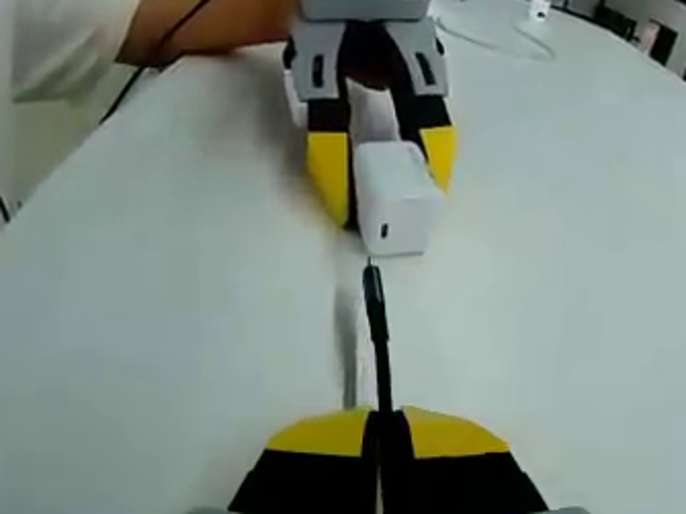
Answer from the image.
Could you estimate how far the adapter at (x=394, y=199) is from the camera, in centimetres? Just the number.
18.3
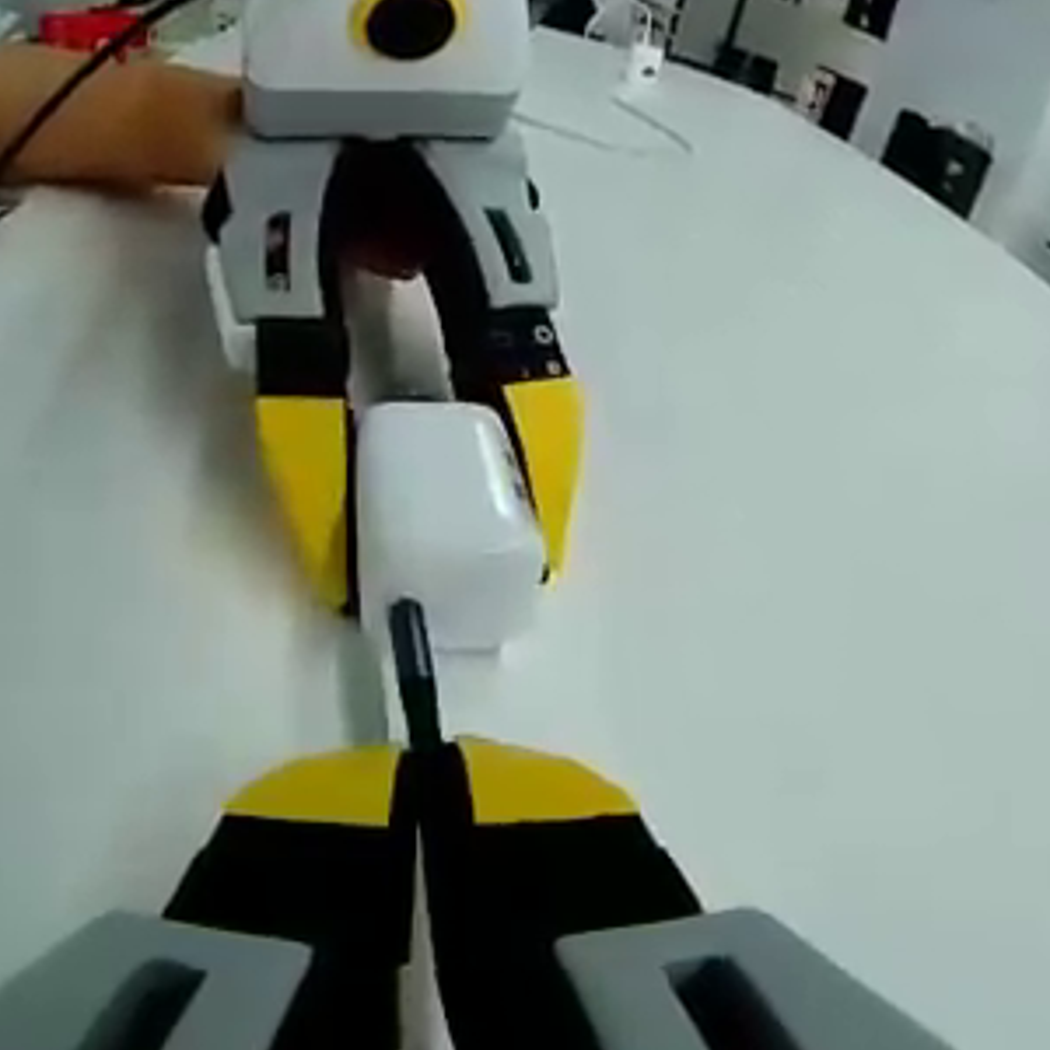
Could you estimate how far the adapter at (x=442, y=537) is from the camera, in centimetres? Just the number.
14.4
